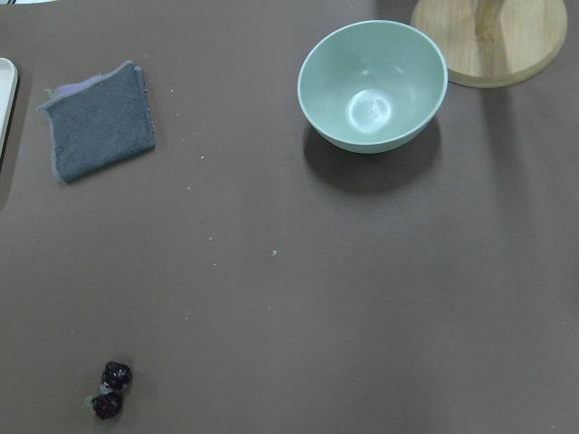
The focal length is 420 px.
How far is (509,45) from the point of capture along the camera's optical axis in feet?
1.342

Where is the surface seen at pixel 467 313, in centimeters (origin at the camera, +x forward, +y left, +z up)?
(35.4, -14.9, -8.3)

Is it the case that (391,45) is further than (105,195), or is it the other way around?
(105,195)

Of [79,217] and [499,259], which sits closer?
[499,259]

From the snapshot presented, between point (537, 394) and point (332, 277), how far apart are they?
186 mm

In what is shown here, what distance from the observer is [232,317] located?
39.7 centimetres

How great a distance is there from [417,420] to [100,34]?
579 mm

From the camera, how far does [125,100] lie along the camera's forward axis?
1.618ft

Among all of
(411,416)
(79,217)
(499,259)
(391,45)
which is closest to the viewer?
(411,416)

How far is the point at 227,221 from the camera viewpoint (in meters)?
0.428

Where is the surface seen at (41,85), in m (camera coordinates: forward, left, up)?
(0.547, 0.327, 0.171)

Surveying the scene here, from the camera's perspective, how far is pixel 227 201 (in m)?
0.436

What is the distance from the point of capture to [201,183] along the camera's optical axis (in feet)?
1.474

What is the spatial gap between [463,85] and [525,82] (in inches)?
2.22

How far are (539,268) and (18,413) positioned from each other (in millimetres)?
508

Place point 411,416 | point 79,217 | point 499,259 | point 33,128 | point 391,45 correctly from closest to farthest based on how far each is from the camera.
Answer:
point 411,416, point 499,259, point 391,45, point 79,217, point 33,128

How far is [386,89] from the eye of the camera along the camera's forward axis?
0.423 meters

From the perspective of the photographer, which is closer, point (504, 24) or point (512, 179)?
point (512, 179)

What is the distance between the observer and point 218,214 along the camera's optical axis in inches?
17.06

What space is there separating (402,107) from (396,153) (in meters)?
0.046

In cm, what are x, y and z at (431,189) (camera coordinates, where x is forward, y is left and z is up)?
(39.4, -13.2, 2.5)

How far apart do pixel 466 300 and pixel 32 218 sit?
0.473 m

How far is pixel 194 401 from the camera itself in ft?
1.248
